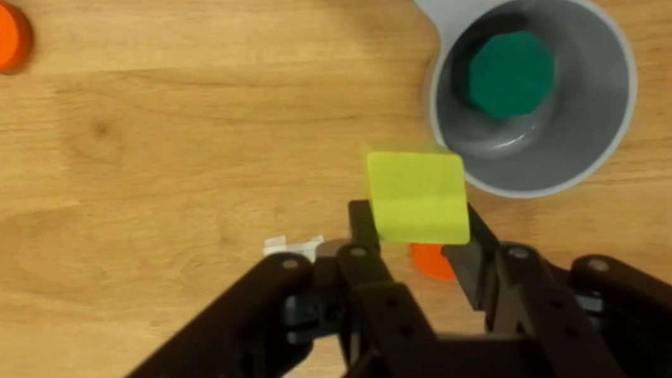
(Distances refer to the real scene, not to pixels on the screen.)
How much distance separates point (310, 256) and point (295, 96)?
95mm

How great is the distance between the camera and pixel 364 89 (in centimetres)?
25.3

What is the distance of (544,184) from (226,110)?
0.169m

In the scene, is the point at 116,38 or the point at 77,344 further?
the point at 77,344

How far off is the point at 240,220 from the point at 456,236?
0.158 m

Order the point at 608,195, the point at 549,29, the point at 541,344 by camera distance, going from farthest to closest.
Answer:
1. the point at 608,195
2. the point at 549,29
3. the point at 541,344

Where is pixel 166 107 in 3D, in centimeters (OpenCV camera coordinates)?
(-9.5, -4.6, 25.7)

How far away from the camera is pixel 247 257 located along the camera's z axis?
10.98 inches

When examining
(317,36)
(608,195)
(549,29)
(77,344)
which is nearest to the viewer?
(549,29)

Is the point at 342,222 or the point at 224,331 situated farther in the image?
the point at 342,222

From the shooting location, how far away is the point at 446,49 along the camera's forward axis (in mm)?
191

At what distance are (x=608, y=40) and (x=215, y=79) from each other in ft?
0.623

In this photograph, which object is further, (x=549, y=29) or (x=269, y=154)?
(x=269, y=154)

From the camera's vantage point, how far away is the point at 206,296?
0.937 ft

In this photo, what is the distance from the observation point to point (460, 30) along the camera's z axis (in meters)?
0.189

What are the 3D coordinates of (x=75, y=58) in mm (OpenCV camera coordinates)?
(-143, -72, 250)

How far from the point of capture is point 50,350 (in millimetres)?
296

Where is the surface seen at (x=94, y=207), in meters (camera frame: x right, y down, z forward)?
(-0.144, 0.011, 0.272)

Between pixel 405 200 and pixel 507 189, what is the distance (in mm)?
94

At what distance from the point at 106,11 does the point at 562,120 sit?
0.813ft

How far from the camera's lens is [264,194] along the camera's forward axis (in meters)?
0.269

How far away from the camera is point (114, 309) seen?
0.289 meters

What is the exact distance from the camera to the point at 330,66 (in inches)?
9.86
